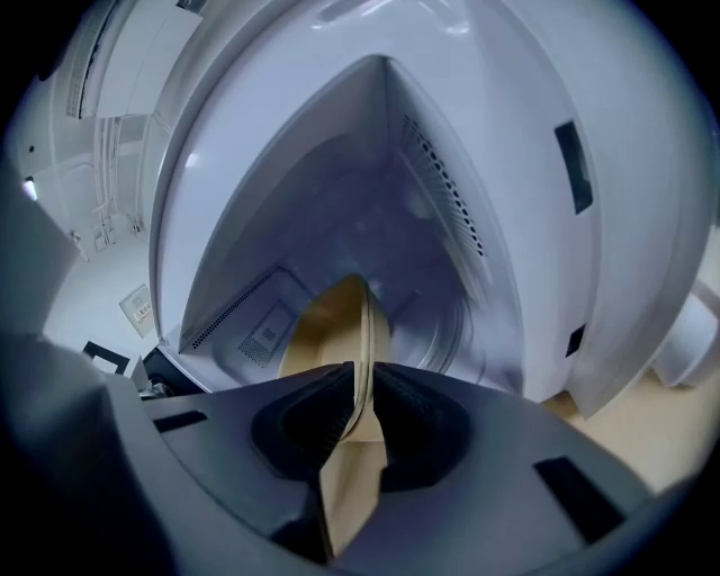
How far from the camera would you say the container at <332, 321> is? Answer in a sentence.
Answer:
I'd say 20.5 cm.
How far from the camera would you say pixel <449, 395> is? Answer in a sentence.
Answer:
I'd say 6.2 cm.
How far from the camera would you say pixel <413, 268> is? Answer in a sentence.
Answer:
I'd say 29.4 cm.
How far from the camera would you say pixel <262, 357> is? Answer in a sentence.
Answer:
I'd say 23.9 cm.
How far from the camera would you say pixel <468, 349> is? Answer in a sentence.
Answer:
I'd say 12.9 cm.
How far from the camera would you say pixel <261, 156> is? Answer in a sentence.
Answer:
I'd say 3.0 cm.
